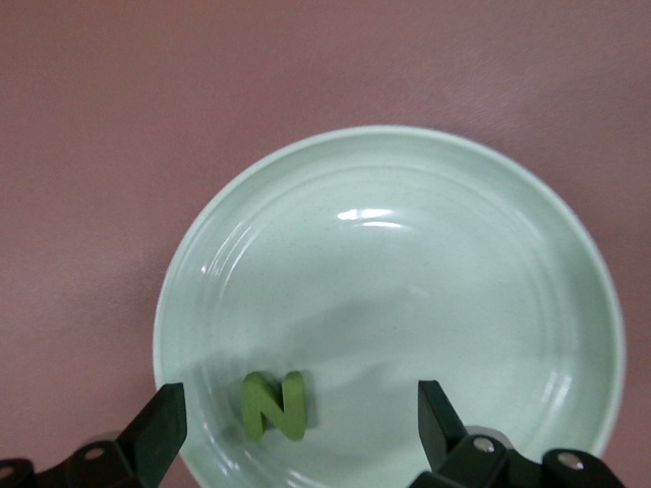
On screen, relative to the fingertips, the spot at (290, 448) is lower.
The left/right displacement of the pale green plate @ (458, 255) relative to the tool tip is 7.1 cm right.
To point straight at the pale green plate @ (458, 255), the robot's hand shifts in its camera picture up.
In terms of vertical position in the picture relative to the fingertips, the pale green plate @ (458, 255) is further up.
